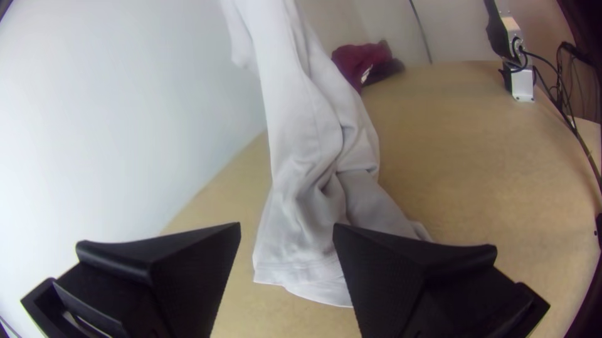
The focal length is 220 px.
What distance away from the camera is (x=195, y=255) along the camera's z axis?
6.1cm

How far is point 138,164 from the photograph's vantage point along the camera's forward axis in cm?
46.7

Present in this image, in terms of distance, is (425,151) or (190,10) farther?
(190,10)

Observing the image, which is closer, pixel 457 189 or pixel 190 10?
pixel 457 189

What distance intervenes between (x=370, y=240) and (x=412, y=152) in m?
0.255

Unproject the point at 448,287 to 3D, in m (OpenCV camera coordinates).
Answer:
(0.039, 0.028, 0.036)

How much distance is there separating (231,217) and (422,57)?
4.647 feet

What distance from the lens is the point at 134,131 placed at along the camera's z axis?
0.453 metres

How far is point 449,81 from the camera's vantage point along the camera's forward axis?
375 millimetres

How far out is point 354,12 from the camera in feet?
4.323

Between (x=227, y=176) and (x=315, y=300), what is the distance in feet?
1.230

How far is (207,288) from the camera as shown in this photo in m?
0.068

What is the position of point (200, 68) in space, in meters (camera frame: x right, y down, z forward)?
(-0.261, -0.321, 0.571)

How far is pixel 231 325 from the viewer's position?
0.595 ft

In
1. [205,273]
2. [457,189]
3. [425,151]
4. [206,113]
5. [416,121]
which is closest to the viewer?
[205,273]

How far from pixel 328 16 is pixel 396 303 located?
4.640 ft

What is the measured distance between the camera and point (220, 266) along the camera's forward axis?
7.9 centimetres

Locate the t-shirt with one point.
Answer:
(314, 156)
